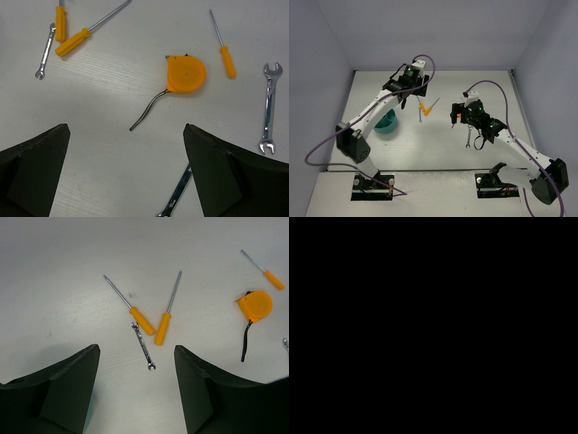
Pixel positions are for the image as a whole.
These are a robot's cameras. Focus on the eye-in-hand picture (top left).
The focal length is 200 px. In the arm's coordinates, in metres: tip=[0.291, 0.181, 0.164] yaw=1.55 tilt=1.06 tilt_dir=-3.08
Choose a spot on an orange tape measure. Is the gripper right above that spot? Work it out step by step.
Orange tape measure: at (186, 74)
Spot straight below the gripper: (143, 135)
Offset right in the picture ≈ 0.066 m
Offset up in the picture ≈ 0.085 m
Picture right, in the arm's axes = (cos(yaw), sin(yaw)) = (cos(1.55), sin(1.55)) = (0.021, 1.000)
Picture up, in the arm's axes = (-sin(yaw), cos(yaw)) = (-1.000, 0.021)
Move = offset right × picture right + offset up × picture up = 0.066 × (0.021, 1.000) + 0.085 × (-1.000, 0.021) = (-0.084, 0.068) m
New position = tip + move = (0.291, 0.181) + (-0.084, 0.068) = (0.207, 0.249) m
Distance to move = √((-0.084)² + 0.068²) = 0.108 m
Lined up (within 0.02 m)? 0.108 ≥ 0.02, so no
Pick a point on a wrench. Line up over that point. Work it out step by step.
Wrench: at (268, 109)
Spot straight below the gripper: (143, 135)
Offset right in the picture ≈ 0.181 m
Offset up in the picture ≈ 0.034 m
Picture right, in the arm's axes = (cos(yaw), sin(yaw)) = (cos(1.55), sin(1.55)) = (0.021, 1.000)
Picture up, in the arm's axes = (-sin(yaw), cos(yaw)) = (-1.000, 0.021)
Move = offset right × picture right + offset up × picture up = 0.181 × (0.021, 1.000) + 0.034 × (-1.000, 0.021) = (-0.030, 0.182) m
New position = tip + move = (0.291, 0.181) + (-0.030, 0.182) = (0.261, 0.363) m
Distance to move = √((-0.030)² + 0.182²) = 0.184 m
Already lined up (within 0.02 m)? 0.184 ≥ 0.02, so no
